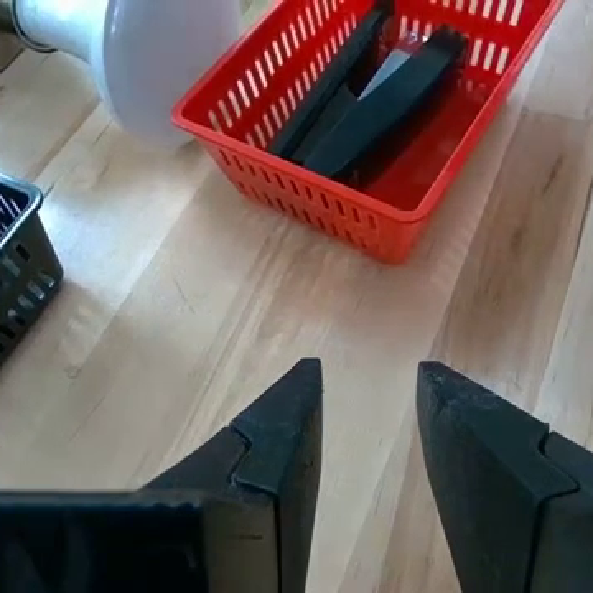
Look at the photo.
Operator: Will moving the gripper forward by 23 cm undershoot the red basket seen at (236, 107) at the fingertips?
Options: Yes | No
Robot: No
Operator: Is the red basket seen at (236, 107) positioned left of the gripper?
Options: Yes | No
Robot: Yes
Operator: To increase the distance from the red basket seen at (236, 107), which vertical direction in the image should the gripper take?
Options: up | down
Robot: down
